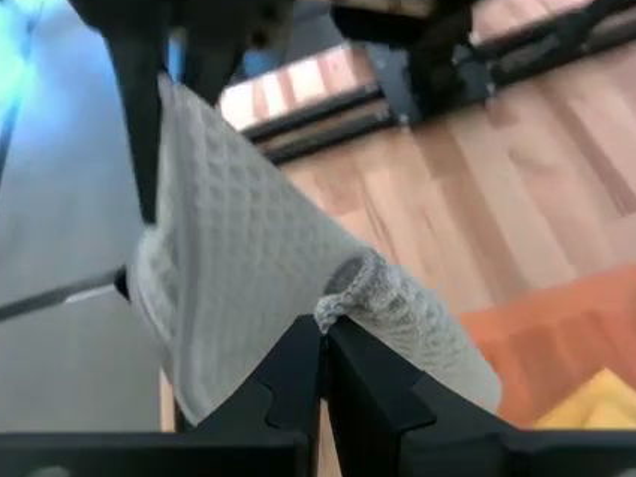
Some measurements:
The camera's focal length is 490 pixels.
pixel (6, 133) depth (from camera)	2.43 metres
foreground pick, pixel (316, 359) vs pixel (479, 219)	pixel (316, 359)
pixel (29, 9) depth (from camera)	3.14 metres
